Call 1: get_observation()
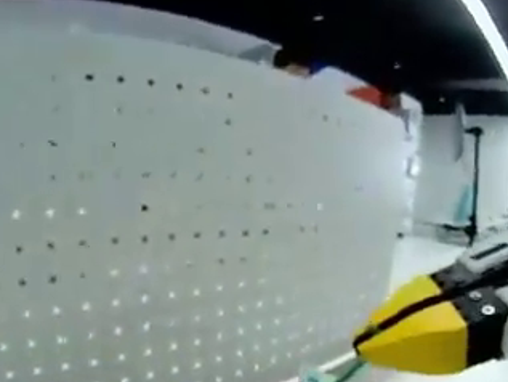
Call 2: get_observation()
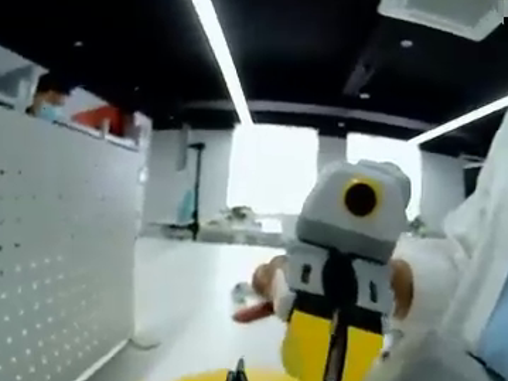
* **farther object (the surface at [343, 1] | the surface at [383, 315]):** The surface at [343, 1]
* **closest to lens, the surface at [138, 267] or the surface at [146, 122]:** The surface at [138, 267]
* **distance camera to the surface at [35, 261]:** 269 millimetres
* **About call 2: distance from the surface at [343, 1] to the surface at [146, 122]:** 4054 millimetres
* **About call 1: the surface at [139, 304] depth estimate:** 263 millimetres
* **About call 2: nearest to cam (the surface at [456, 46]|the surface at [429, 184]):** The surface at [456, 46]
